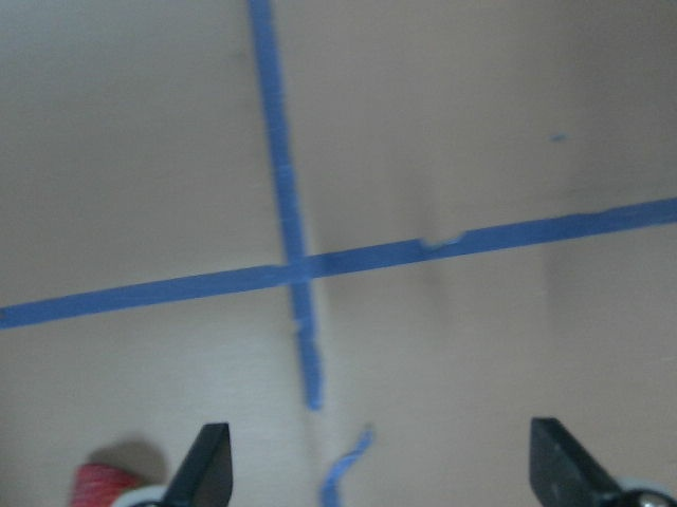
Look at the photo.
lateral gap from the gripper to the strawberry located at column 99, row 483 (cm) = left 12.1
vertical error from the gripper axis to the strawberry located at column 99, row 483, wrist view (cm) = down 5.1
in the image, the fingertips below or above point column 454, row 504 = above
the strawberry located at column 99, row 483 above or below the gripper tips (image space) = below
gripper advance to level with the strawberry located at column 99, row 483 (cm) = 5.3
